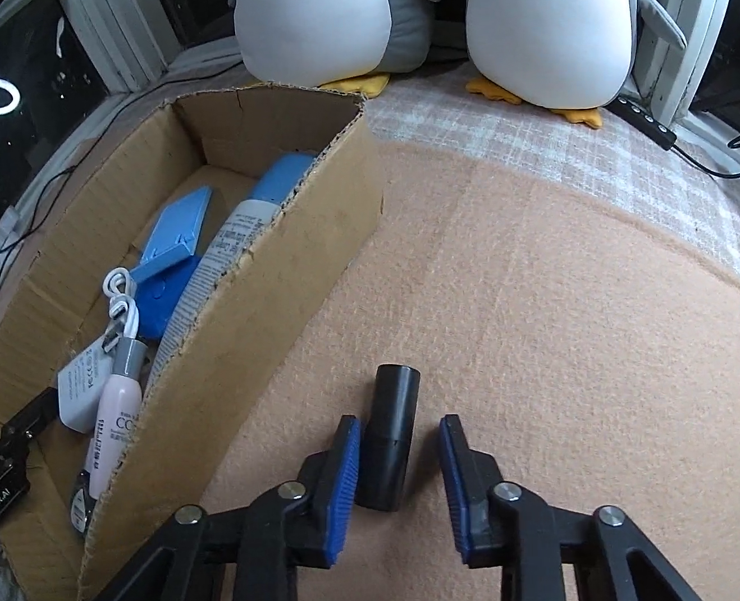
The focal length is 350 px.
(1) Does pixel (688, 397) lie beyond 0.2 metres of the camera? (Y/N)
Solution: N
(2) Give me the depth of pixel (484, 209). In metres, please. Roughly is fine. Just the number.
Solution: 0.17
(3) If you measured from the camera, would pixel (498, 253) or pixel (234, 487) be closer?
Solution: pixel (234, 487)
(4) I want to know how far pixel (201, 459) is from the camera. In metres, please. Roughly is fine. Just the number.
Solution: 0.11
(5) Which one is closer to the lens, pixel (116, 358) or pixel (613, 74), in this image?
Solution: pixel (116, 358)
